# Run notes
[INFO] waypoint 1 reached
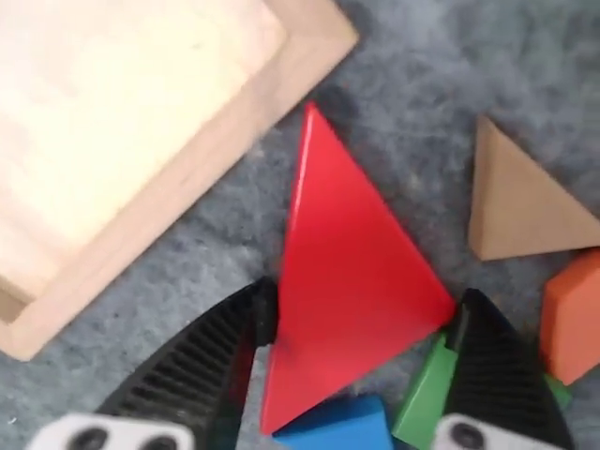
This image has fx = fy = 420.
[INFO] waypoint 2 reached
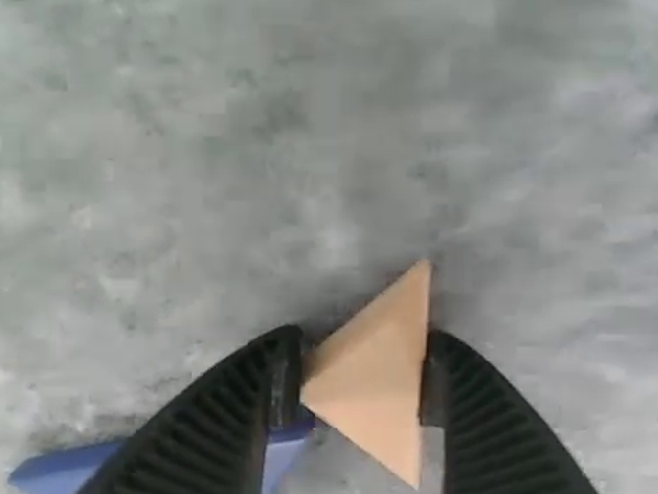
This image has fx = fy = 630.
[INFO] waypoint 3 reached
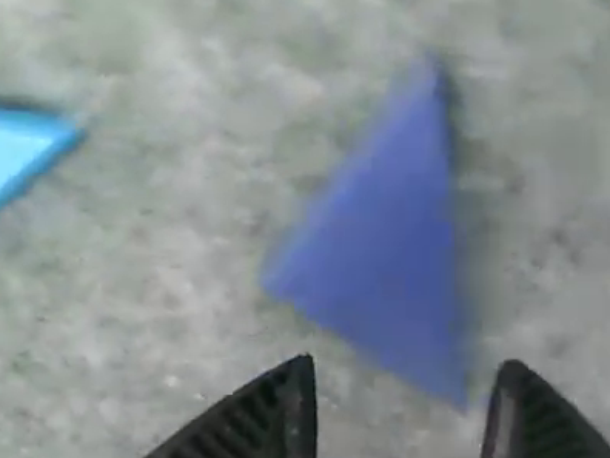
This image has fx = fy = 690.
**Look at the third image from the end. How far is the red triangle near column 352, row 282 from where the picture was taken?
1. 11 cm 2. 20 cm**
1

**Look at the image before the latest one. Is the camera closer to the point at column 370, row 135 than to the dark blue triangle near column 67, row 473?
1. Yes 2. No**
1

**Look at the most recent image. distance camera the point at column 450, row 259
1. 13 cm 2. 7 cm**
1

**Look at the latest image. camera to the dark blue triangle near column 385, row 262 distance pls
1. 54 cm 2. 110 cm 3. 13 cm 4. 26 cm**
3

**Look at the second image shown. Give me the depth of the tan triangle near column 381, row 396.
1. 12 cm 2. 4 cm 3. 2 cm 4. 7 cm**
1

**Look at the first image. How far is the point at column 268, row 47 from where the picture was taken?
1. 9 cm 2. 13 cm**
1

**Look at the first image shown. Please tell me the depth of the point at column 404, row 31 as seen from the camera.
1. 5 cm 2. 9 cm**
2

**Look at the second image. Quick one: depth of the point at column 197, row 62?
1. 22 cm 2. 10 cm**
2

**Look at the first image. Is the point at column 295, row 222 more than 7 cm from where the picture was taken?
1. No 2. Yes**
2

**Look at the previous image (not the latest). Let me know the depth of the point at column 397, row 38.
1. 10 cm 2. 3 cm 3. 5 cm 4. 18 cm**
1

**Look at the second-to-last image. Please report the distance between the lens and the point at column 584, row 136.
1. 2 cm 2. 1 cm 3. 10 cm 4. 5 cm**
3

